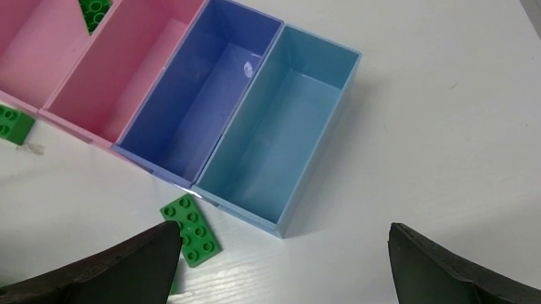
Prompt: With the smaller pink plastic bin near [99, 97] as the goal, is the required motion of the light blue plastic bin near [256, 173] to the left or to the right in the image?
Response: left

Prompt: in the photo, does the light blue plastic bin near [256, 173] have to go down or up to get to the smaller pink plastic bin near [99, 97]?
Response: up

